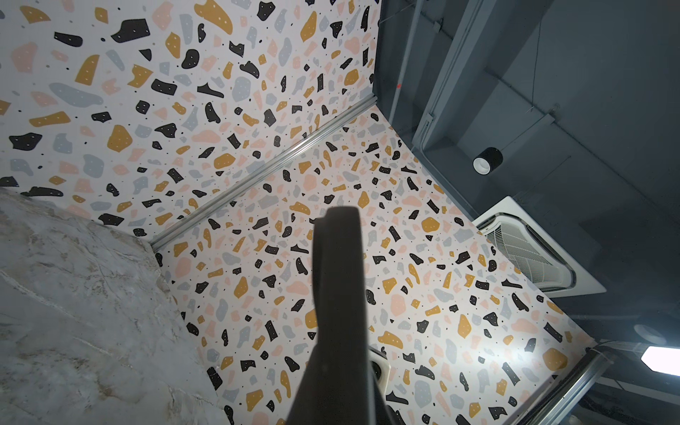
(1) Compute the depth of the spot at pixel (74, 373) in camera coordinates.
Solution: The distance from the camera to the spot at pixel (74, 373) is 352 millimeters.
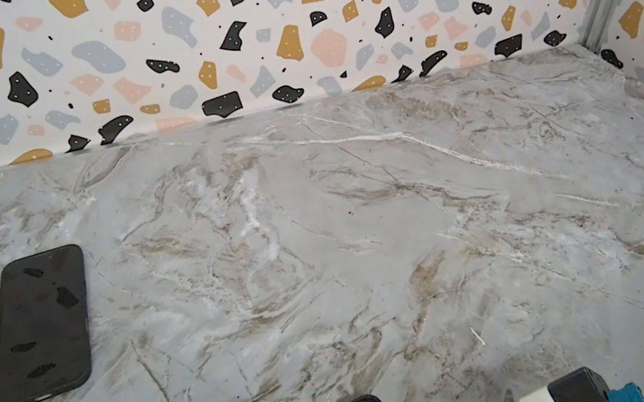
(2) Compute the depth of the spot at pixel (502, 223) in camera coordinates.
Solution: The distance from the camera to the spot at pixel (502, 223) is 547 millimeters.
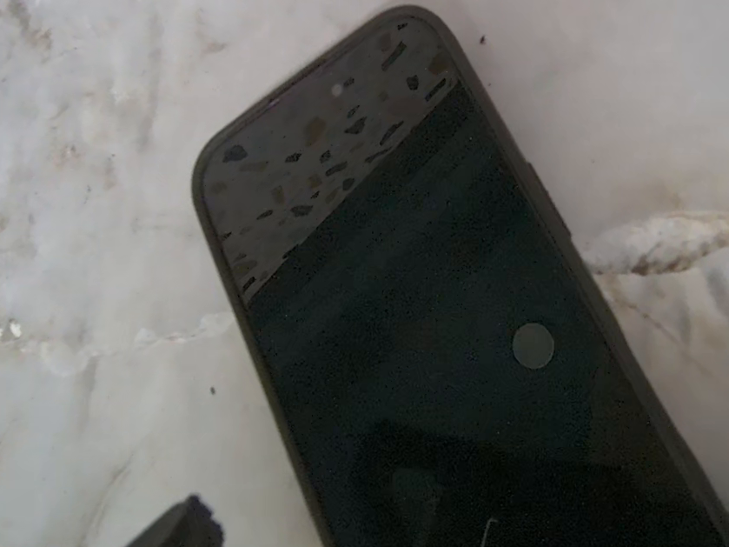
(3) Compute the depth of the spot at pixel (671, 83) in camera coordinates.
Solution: The distance from the camera to the spot at pixel (671, 83) is 114 millimeters.
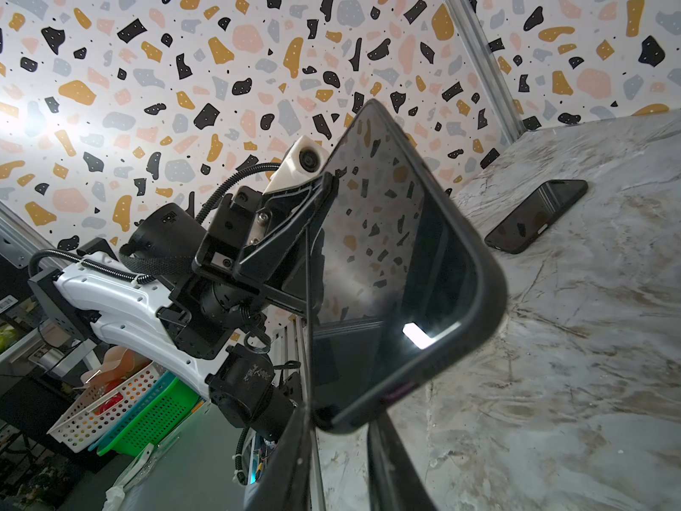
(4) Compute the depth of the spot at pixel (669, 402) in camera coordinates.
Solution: The distance from the camera to the spot at pixel (669, 402) is 219 millimeters.
